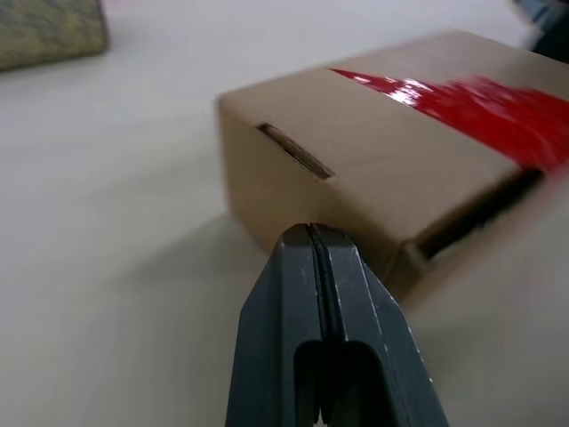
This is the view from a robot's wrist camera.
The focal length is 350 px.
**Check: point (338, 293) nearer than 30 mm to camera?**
No

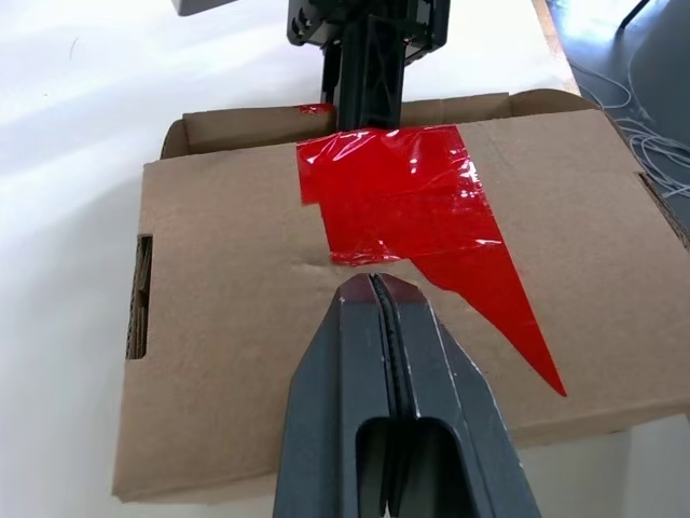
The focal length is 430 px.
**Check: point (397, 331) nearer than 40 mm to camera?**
No

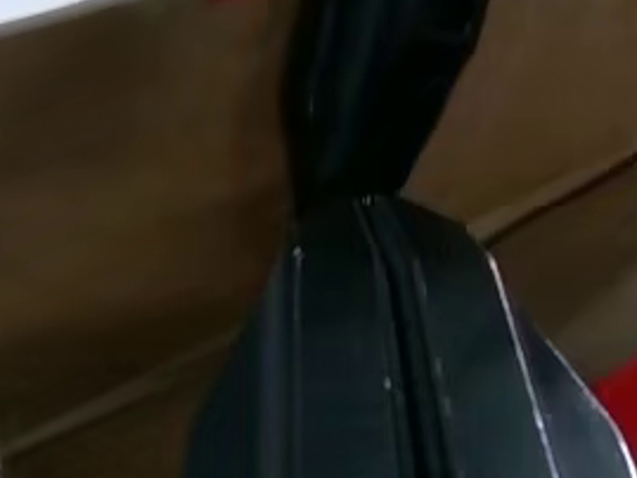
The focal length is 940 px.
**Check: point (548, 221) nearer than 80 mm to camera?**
No

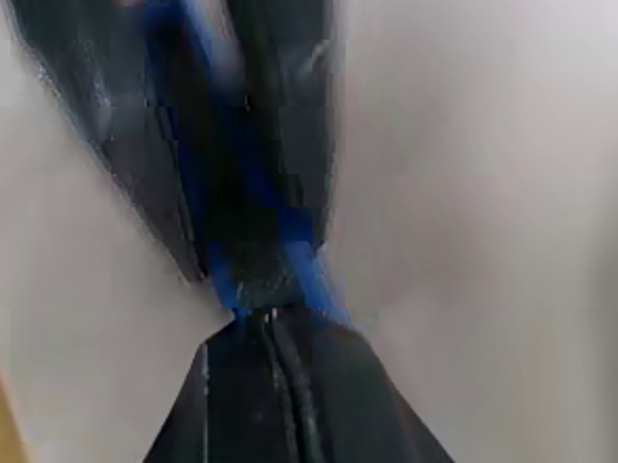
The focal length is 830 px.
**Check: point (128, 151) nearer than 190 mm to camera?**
Yes

